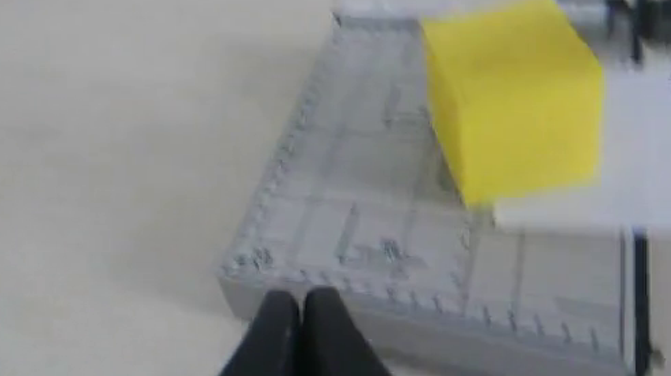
Along the image's vertical axis, the bright yellow solid cube at <514, 76> is displaced from the white paper at <659, 185> in this direction: up.
To reach the bright yellow solid cube at <514, 76>, the white paper at <659, 185> would have to move horizontally in the image, toward the left.
